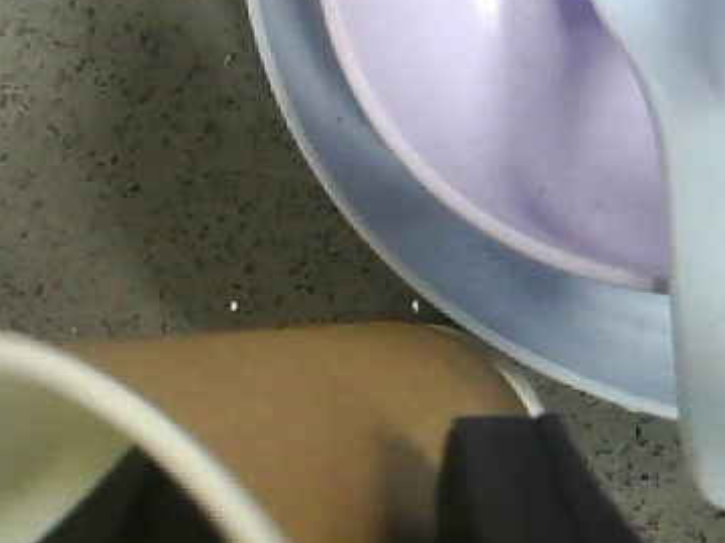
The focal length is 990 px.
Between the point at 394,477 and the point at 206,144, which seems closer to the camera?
the point at 394,477

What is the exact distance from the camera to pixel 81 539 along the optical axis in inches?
3.08

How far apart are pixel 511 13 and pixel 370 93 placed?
57mm

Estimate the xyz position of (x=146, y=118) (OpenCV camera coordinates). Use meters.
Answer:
(-0.055, -0.039, 0.251)

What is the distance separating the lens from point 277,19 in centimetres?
21.4

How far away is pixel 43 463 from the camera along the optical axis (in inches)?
5.32

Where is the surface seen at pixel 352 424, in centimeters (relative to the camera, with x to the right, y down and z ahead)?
(-0.1, 1.8, 11.9)

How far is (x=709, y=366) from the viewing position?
15.6 cm

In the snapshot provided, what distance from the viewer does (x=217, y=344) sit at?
0.371ft

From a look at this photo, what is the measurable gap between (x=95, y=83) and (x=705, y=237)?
16.0 centimetres

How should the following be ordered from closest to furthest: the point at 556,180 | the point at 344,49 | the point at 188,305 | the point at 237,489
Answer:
the point at 237,489 → the point at 344,49 → the point at 556,180 → the point at 188,305

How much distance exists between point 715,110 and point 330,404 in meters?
0.095

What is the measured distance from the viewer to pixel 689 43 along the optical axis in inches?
7.47

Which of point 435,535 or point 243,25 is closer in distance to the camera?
point 435,535

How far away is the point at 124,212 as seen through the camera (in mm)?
251

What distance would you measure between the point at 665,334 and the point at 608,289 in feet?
0.049

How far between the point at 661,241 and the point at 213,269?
110 millimetres

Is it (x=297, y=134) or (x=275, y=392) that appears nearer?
(x=275, y=392)

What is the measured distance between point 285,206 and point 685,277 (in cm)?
11.0

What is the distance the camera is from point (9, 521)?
0.440 feet

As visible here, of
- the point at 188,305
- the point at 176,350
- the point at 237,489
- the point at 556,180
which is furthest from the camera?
the point at 188,305

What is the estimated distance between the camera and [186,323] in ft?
0.808

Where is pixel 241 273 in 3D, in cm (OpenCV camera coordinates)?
(-3.0, 0.1, 24.4)
